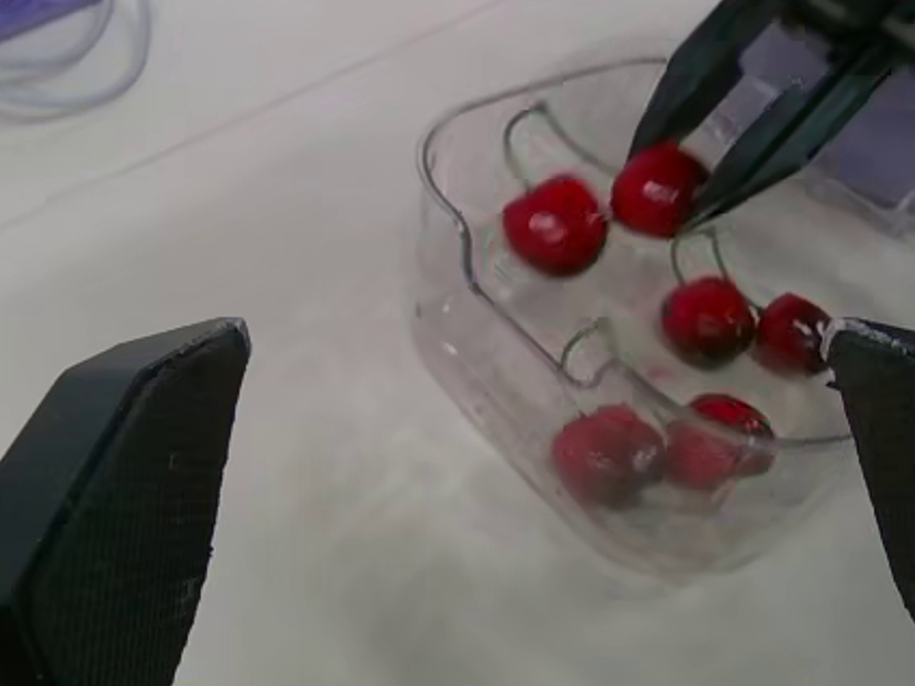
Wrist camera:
> Facing the same way as the lens, would the bowl at pixel [875, 272] be off to your right or left?
right
> Looking at a transparency of this image from the side where it reads correctly, is the bowl at pixel [875, 272] to the right or left?
right
